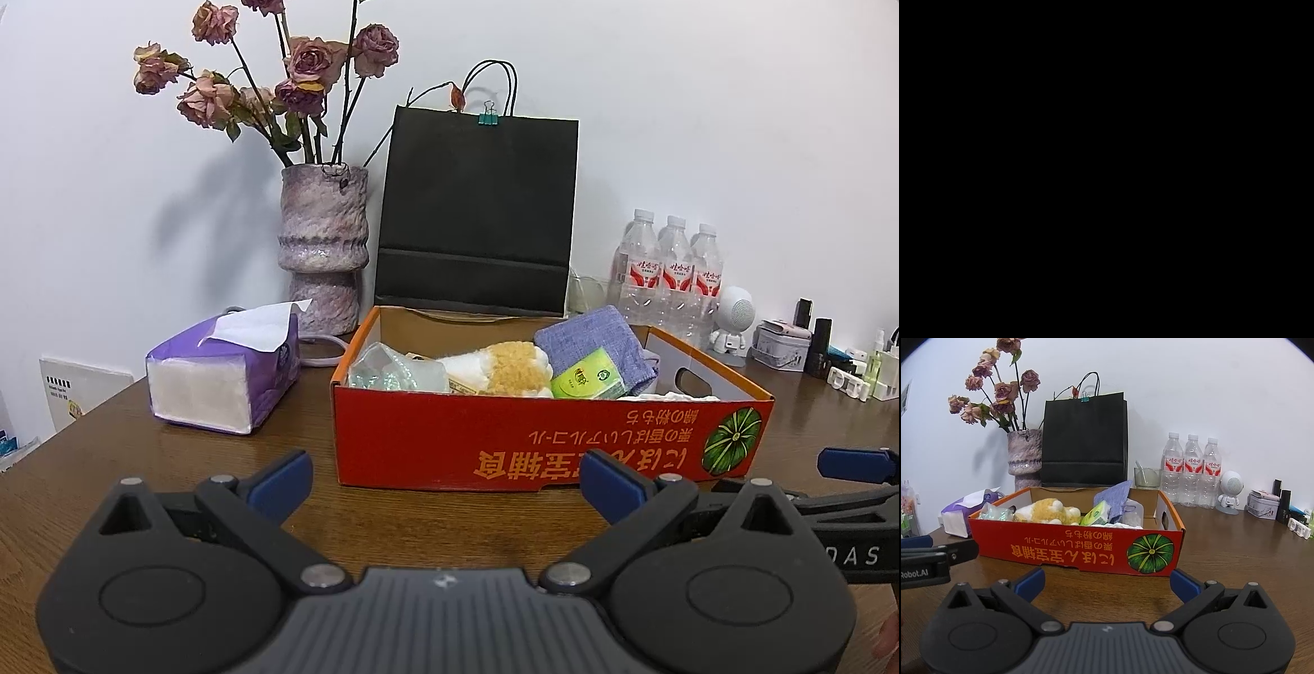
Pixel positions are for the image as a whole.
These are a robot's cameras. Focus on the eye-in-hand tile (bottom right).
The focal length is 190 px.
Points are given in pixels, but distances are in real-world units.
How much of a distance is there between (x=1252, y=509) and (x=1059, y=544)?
61.3 cm

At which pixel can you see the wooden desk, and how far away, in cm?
[1237,545], 32.5 cm

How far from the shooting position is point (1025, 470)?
55.1cm

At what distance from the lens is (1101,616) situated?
0.185 metres

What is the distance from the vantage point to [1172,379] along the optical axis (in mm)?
463

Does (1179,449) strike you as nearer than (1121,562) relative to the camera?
No

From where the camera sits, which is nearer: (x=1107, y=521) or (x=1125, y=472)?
(x=1107, y=521)

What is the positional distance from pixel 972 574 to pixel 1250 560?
1.511 feet

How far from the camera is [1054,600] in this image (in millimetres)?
204

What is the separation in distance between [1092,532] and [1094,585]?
6.7 cm

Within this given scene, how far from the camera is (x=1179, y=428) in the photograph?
1.720ft

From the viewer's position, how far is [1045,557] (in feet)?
0.838

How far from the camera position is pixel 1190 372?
435 mm

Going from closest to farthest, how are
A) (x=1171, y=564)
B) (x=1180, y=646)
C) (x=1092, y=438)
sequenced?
(x=1180, y=646)
(x=1171, y=564)
(x=1092, y=438)

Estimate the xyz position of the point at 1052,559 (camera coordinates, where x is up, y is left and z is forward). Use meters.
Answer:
(-0.049, 0.077, 0.255)

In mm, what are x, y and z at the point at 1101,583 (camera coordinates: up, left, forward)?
(-75, 9, 236)

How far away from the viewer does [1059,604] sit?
19.9 centimetres

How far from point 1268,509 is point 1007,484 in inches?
38.98
